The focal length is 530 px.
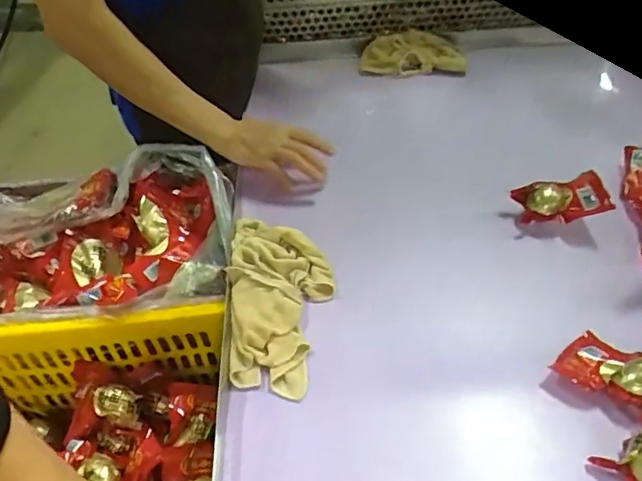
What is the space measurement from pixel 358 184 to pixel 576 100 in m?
0.485

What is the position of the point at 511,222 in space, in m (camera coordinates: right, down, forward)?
(0.257, -0.024, 0.721)

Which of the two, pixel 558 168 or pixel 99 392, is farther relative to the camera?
pixel 558 168

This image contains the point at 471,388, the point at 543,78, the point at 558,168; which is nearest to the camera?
the point at 471,388

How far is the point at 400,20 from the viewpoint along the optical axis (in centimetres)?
95.7

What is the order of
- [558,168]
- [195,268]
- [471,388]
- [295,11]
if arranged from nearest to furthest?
[471,388] < [195,268] < [295,11] < [558,168]

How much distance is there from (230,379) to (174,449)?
7.07 inches

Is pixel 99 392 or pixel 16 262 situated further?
pixel 16 262

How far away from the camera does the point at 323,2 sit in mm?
873

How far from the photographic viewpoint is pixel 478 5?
98.9 cm

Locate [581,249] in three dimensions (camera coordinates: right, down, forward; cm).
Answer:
(32.3, 1.1, 66.2)

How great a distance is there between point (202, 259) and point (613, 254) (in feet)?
1.650

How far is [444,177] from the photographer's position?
132.7 cm

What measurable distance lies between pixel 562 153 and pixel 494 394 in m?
0.839

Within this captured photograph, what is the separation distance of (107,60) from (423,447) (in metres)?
0.560

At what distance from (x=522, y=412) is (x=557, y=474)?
62 mm

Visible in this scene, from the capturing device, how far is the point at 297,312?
0.608m

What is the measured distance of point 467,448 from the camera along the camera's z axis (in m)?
0.513

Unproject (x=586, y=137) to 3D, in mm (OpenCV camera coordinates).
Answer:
(578, -225, 1164)

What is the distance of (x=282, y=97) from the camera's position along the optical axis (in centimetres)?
100.5

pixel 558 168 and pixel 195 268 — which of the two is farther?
pixel 558 168

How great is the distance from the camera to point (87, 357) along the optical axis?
691 mm

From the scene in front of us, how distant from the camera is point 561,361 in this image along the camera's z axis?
0.544 meters
